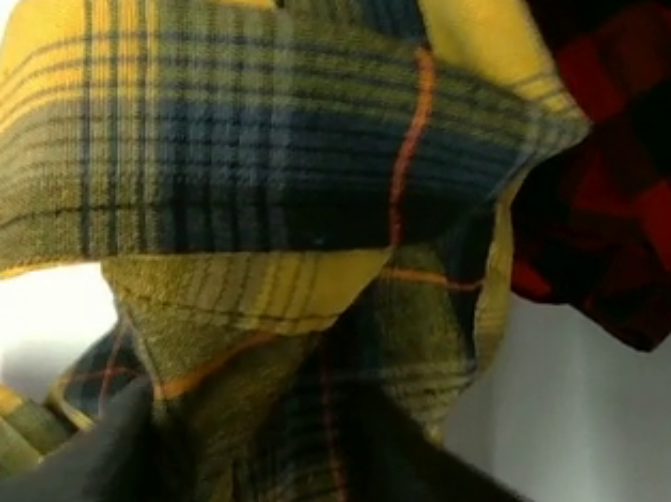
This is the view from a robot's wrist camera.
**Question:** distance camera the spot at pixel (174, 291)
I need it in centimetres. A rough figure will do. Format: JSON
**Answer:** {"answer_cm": 11}

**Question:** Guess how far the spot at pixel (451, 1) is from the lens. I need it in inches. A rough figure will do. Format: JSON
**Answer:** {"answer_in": 5}

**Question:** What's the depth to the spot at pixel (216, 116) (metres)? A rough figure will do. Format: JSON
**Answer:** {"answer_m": 0.10}

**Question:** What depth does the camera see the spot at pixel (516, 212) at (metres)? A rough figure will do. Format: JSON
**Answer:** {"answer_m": 0.45}

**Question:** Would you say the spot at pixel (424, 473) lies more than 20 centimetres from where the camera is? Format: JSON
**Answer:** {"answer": false}

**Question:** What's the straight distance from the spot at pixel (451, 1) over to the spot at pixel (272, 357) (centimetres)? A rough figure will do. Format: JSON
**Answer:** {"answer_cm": 6}

